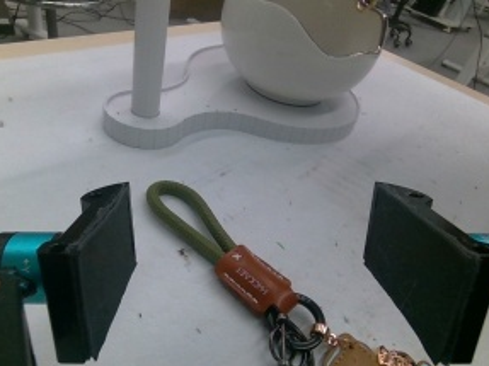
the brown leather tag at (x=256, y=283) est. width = 0.02 m.
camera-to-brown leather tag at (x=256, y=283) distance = 0.17 m.
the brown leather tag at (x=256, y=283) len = 0.04 m.
